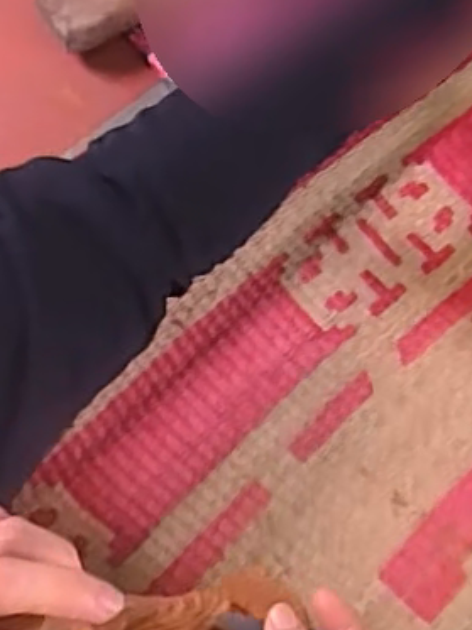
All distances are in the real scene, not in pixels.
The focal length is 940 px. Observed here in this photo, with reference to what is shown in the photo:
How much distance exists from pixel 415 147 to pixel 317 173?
0.075 m

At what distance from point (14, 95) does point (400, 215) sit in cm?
30.0

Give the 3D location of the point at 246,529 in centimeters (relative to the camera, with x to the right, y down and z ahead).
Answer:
(0.7, 13.4, 59.7)

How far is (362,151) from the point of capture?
0.673 meters

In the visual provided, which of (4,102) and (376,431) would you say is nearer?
(376,431)

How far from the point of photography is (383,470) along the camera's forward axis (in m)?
0.607

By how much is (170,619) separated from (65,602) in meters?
0.091

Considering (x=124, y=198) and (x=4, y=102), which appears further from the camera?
(x=4, y=102)

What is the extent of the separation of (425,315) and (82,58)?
1.052ft

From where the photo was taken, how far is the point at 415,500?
600mm

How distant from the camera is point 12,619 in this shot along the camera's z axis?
38.4 centimetres

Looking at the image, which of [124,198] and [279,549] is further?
[279,549]

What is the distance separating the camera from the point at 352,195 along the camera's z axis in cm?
66.2

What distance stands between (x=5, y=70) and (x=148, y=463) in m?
0.317

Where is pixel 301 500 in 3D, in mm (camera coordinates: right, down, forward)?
(43, 118, 604)

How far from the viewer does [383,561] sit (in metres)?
0.590

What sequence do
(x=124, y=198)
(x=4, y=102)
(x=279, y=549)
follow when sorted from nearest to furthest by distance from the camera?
(x=124, y=198), (x=279, y=549), (x=4, y=102)

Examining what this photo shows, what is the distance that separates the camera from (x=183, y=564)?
23.14 inches

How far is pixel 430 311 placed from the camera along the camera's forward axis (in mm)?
640

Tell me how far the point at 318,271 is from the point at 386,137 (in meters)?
0.120

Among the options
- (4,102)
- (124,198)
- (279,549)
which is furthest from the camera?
(4,102)

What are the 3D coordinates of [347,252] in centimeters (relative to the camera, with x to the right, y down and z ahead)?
(7.7, -4.3, 63.7)

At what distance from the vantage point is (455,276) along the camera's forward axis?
0.648 m
